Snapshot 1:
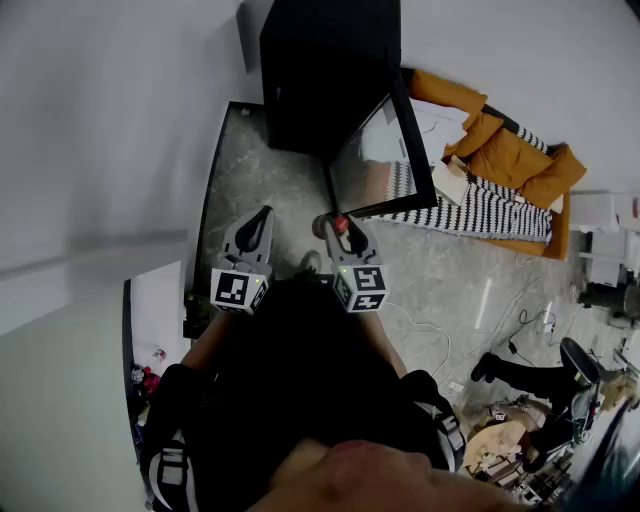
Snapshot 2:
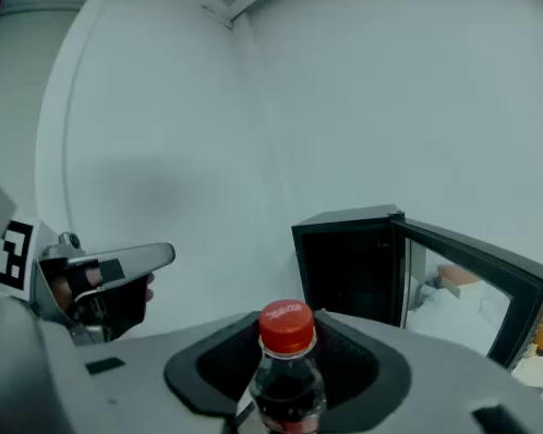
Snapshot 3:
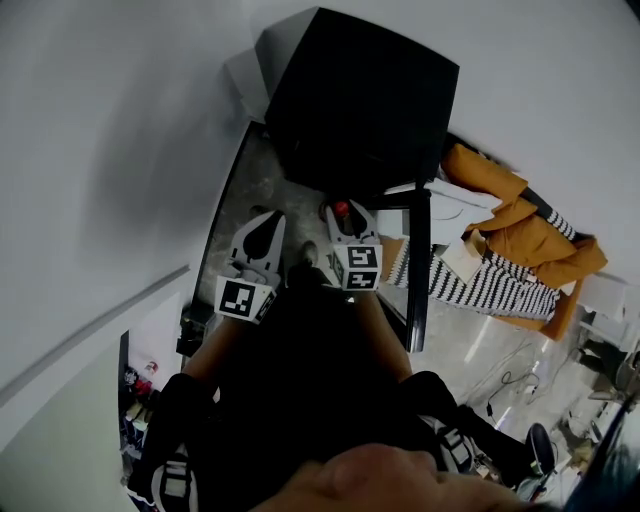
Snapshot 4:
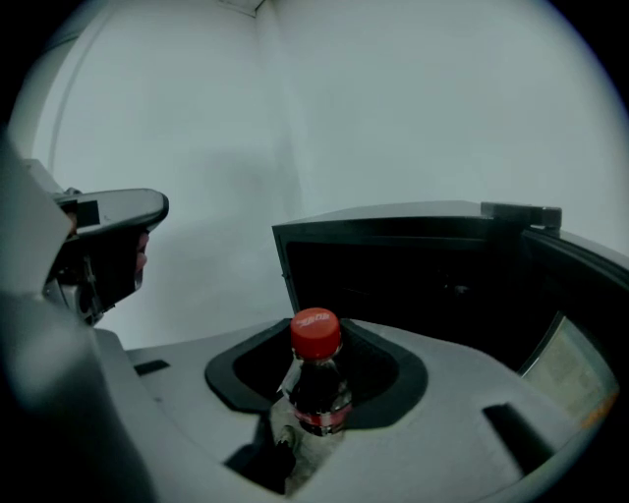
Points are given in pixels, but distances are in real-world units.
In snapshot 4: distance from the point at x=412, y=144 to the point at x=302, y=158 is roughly 42 centimetres
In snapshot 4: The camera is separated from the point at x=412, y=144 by 33 centimetres.
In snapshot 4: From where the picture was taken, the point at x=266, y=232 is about 66 centimetres away.
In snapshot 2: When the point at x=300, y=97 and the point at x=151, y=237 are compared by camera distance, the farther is the point at x=300, y=97.
